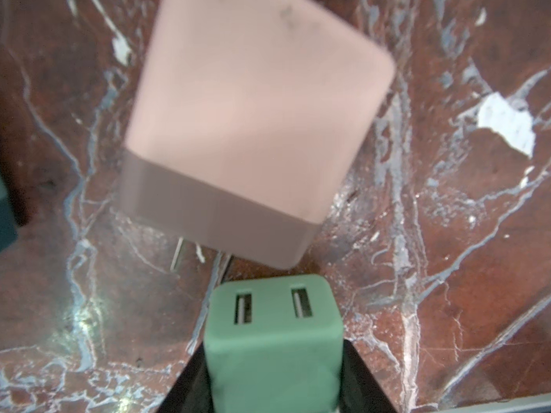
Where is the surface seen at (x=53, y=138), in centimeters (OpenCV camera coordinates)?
(-5.7, -1.6, 6.8)

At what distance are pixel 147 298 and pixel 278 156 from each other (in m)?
0.074

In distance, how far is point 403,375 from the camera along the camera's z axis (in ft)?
0.423

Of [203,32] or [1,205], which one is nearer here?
[203,32]

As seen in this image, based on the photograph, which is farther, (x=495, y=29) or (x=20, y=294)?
(x=20, y=294)

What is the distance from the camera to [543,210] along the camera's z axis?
0.094 metres

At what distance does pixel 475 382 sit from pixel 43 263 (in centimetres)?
20.2

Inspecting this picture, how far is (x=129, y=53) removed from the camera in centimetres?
6.2

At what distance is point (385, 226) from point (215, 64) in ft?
0.239

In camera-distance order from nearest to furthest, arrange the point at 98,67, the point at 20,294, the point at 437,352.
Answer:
1. the point at 98,67
2. the point at 20,294
3. the point at 437,352

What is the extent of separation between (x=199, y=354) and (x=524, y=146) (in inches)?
4.73

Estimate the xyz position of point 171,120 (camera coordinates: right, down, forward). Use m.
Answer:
(-0.017, -0.013, 0.044)

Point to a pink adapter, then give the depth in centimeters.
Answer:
(252, 114), 4.5 centimeters

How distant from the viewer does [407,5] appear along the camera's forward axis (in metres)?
0.063

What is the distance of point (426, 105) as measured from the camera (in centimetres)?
7.3

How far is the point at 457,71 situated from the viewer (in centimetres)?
7.0

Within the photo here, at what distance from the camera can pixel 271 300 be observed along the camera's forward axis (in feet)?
0.270

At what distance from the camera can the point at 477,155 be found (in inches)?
3.21

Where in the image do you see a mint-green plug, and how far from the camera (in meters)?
(273, 309), 0.079 meters
